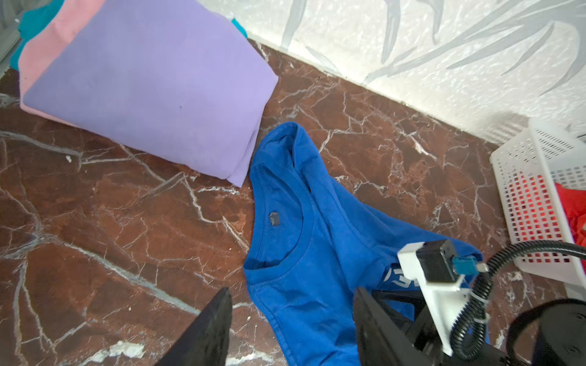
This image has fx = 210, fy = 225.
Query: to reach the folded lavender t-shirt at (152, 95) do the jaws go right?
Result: No
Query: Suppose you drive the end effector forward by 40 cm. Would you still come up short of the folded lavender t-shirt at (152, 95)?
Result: No
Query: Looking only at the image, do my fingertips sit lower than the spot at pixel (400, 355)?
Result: No.
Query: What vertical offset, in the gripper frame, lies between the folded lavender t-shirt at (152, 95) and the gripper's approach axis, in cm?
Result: A correction of 6.6 cm up.
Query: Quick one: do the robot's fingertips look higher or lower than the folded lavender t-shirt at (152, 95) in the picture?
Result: In the picture, the robot's fingertips appear lower than the folded lavender t-shirt at (152, 95).
